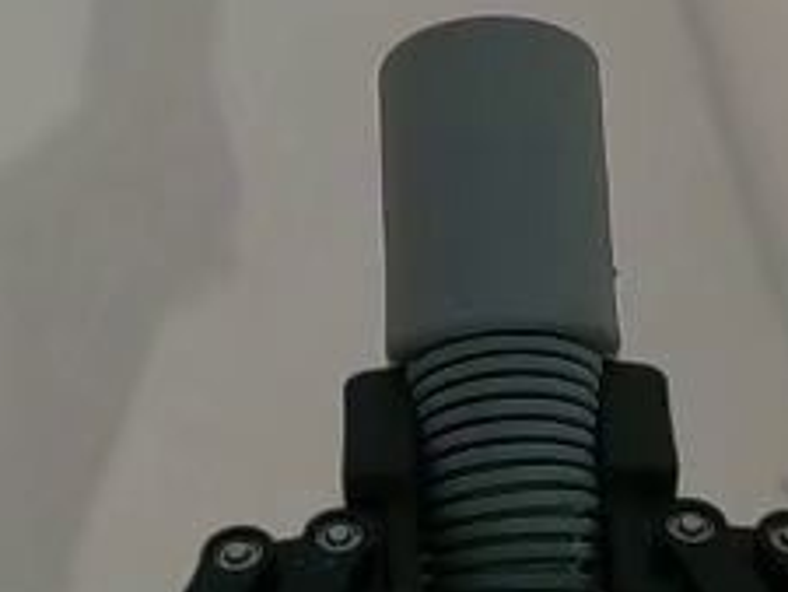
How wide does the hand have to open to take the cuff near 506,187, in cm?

I'd put it at 2.8 cm.

